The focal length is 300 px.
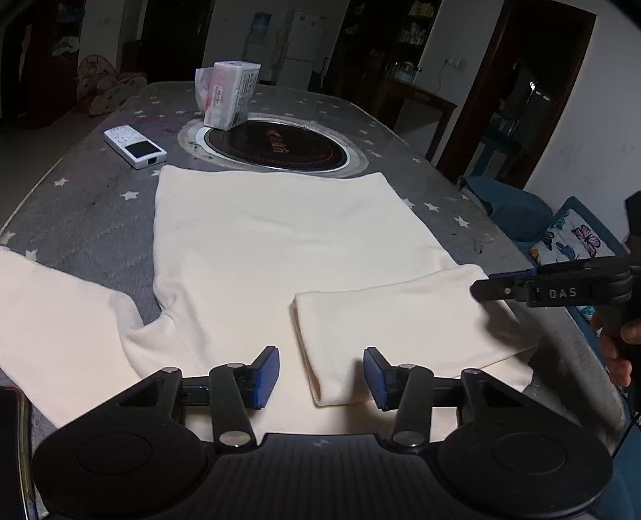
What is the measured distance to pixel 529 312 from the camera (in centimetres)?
28.9

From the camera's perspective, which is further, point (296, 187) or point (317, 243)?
point (296, 187)

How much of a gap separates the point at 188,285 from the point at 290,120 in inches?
19.91

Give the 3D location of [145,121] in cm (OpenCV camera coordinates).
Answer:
(-32.2, -29.0, 41.3)

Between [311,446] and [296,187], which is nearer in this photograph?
[311,446]

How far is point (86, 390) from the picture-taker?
117 millimetres

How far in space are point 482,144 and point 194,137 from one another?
2.98 meters

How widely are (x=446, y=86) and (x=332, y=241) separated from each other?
2.72m

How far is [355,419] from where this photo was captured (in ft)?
0.50

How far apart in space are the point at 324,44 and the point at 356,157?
180.80 inches

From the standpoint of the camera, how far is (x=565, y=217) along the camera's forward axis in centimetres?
118.9

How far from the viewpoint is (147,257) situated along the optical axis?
20.2 cm

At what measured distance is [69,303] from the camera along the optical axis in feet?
0.47

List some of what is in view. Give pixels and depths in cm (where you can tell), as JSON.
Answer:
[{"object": "dark phone", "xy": [10, 452]}, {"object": "round black hob", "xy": [277, 146], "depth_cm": 43.2}, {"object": "grey star-patterned table", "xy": [88, 212], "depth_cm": 21.8}, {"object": "white packet", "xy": [228, 94], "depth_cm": 39.8}, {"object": "white remote", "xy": [134, 146], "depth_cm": 30.2}]

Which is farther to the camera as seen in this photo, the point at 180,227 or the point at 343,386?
the point at 180,227

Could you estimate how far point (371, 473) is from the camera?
49 millimetres

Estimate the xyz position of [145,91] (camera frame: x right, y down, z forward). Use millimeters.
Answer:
(-490, -525, 589)

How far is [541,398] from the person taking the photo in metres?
0.20
